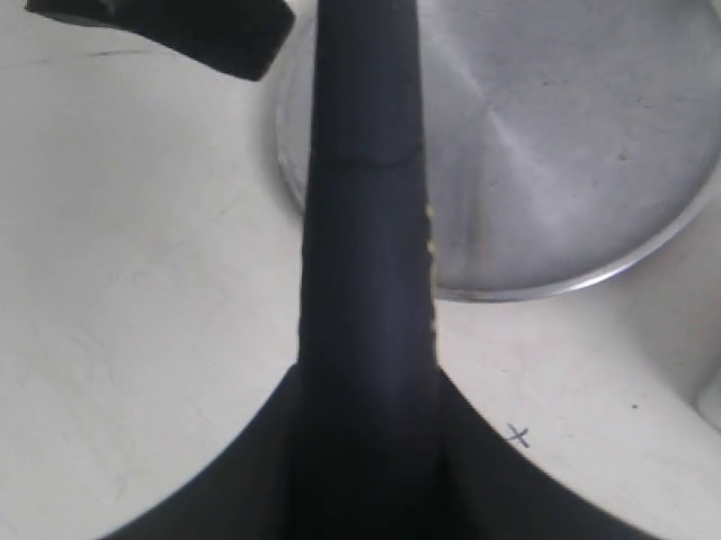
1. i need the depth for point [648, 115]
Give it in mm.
230 millimeters.
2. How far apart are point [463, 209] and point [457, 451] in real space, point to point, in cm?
17 centimeters.
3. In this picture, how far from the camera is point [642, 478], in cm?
19 centimeters.
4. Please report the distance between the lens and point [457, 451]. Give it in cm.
8 centimeters.
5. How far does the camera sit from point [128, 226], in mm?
293 millimeters.
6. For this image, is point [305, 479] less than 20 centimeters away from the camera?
Yep.
